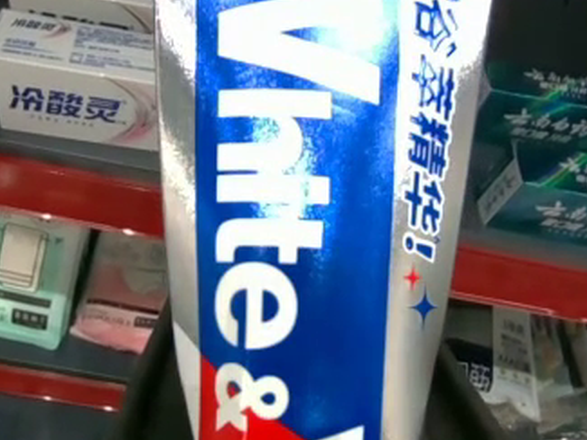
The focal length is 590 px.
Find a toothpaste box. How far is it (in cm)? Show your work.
Position in the image: (71, 69)
Opposite edges: (65, 136), (81, 23)
Apparent size = √((81 - 65)² + (136 - 23)²) = 114 px
True size ≈ 6.7 cm
Distance = focal length · true size / apparent size = 590 · 6.7 / 114 = 34.7 cm
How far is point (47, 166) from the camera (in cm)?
36.9
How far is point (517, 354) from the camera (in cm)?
73.8
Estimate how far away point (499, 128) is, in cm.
43.3
